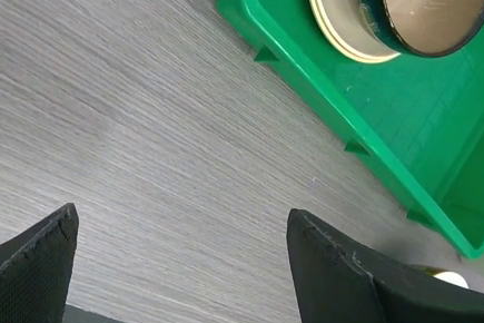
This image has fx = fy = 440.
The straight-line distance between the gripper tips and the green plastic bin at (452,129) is 415 mm.
